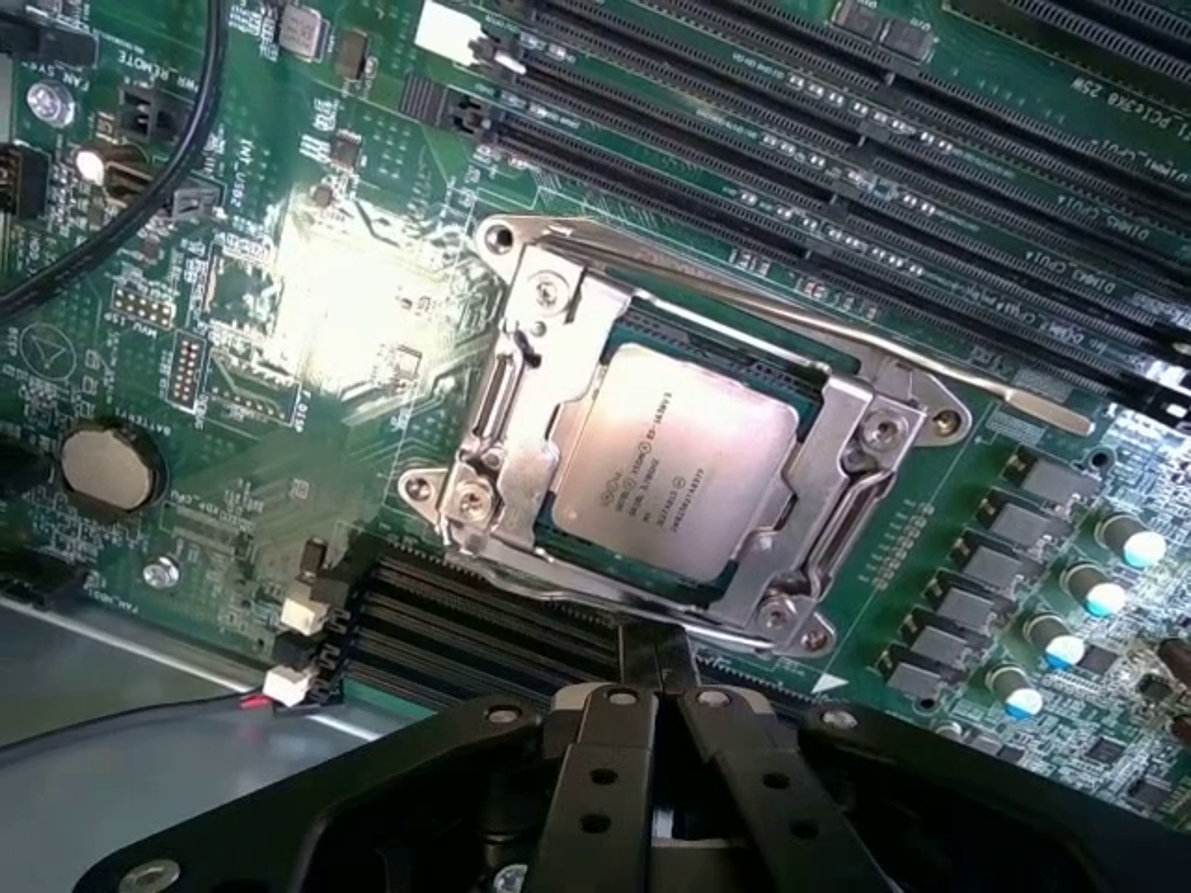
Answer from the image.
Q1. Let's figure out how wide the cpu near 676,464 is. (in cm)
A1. approx. 3.9 centimeters

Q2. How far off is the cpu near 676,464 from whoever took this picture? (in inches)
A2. approx. 5.6 inches

